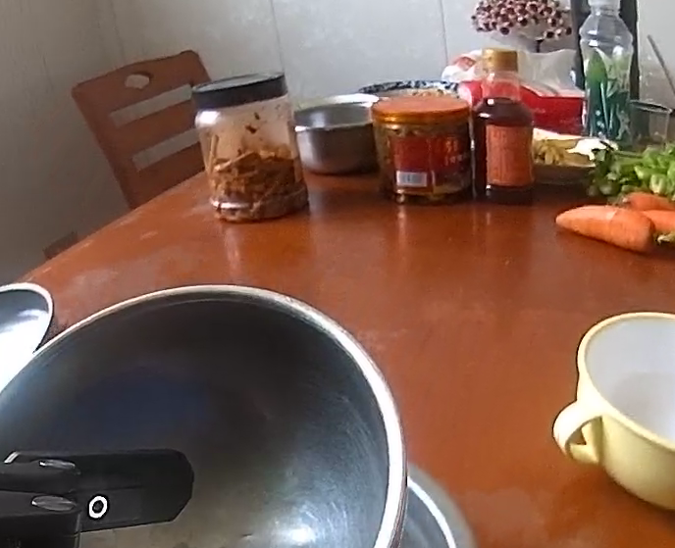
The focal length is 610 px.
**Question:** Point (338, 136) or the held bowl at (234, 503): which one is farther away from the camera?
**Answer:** point (338, 136)

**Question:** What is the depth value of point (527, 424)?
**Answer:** roughly 29.4cm

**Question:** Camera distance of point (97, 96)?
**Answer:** roughly 120.4cm

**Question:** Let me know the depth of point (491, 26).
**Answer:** roughly 109.4cm

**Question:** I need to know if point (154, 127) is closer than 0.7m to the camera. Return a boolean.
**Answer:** false

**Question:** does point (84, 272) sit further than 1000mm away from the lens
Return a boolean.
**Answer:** false

